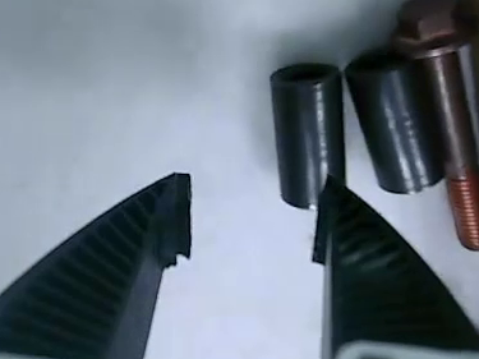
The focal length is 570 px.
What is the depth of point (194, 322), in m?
0.178
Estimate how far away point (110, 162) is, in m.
0.159
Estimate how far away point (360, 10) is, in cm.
14.5
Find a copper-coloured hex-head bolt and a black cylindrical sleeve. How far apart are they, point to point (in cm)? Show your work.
Copper-coloured hex-head bolt: at (442, 114), depth ≈ 14.4 cm
Black cylindrical sleeve: at (394, 119), depth ≈ 14.3 cm
Gap in the image plane ≈ 1.3 cm
Depth gap = 14.4 - 14.3 = 0.1 cm
Total distance = √(gap in the image plane² + depth gap²) = √(1.3² + 0.1²) = 1.3 cm
